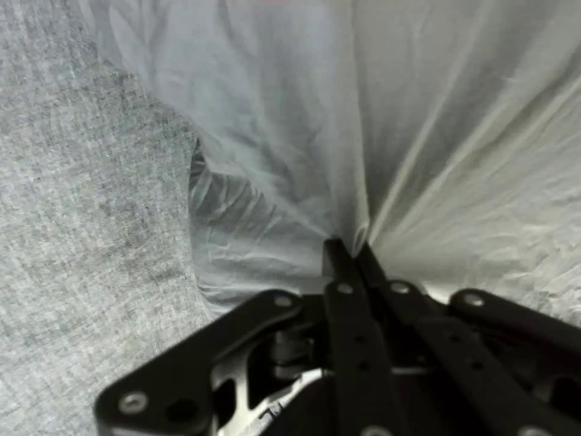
(1) Nearer to camera: the spot at pixel <129, 310>, or the spot at pixel <483, 304>?
Solution: It's the spot at pixel <483, 304>.
(2) How far off is the spot at pixel <364, 366> from whoever took this picture?
Solution: Somewhere near 0.089 metres.
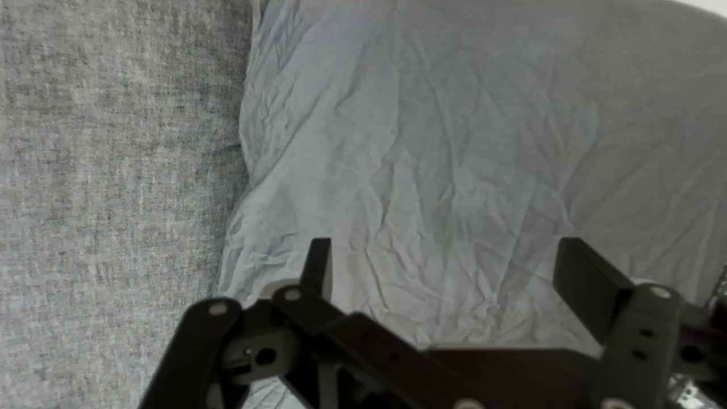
(3) Nearer to camera: the spot at pixel <644, 127>, or the spot at pixel <220, 384>?
Solution: It's the spot at pixel <220, 384>.
(4) How far off is the spot at pixel <505, 176> from whoever took this picture?
Solution: Somewhere near 0.252 metres.
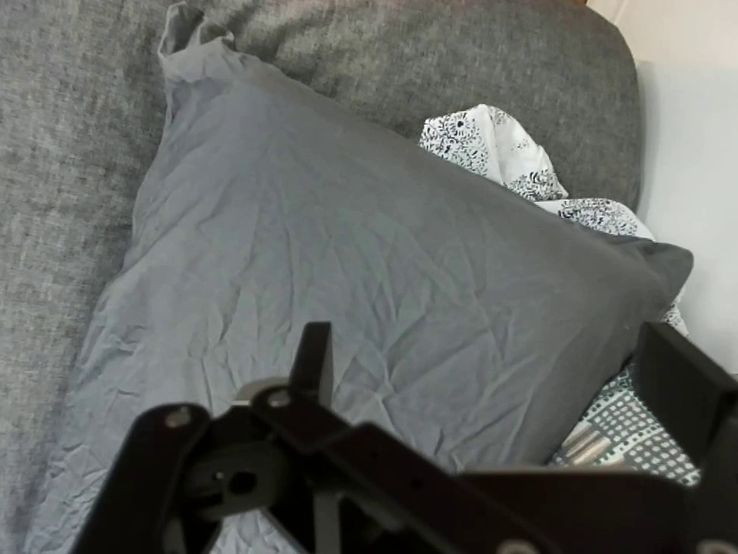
(5) Nearer to camera: the spot at pixel <586, 96>, or the spot at pixel <42, 268>?
Solution: It's the spot at pixel <42, 268>.
(6) How far off is the spot at pixel <54, 111> from whoever took this picture?
Solution: Somewhere near 0.409 metres.
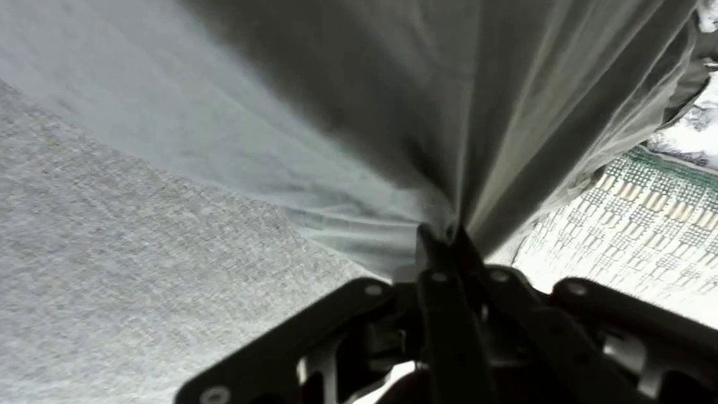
(7) How far off is the spot at pixel <423, 199> from whoever took this picture?
Solution: Somewhere near 0.165 metres.
